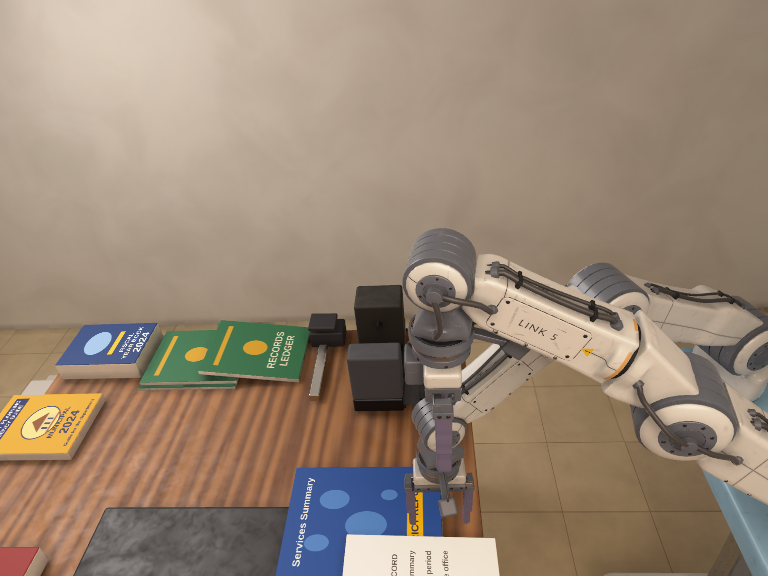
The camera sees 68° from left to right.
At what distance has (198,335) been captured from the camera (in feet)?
5.672

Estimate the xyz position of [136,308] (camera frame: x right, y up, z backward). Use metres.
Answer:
(-1.302, -0.108, -2.973)

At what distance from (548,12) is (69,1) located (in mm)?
1762

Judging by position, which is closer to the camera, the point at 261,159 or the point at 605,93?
the point at 605,93

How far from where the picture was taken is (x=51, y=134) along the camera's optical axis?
241.0cm

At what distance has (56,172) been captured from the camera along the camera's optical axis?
2517 millimetres

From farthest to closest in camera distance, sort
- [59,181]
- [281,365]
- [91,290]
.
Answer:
[91,290] → [59,181] → [281,365]

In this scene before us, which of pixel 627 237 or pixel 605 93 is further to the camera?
pixel 627 237

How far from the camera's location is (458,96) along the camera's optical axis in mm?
2238

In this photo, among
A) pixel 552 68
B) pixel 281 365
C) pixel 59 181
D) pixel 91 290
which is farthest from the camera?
pixel 91 290

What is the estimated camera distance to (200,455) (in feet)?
4.573

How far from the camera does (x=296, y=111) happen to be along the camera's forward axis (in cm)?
230.3

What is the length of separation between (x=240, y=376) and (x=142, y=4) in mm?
1479

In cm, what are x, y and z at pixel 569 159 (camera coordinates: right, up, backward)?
(78.0, 54.0, -237.5)

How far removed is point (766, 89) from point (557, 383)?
141.5 centimetres

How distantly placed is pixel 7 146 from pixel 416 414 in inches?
97.34

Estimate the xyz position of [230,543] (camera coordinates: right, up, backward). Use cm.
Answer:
(-32.0, -53.3, -117.9)

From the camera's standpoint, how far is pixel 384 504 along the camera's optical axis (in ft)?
3.974

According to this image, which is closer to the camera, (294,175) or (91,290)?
(294,175)

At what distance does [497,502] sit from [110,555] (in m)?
1.335

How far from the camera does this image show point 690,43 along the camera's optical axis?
2085mm

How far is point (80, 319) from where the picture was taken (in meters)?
3.037

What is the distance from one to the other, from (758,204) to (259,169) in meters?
2.179
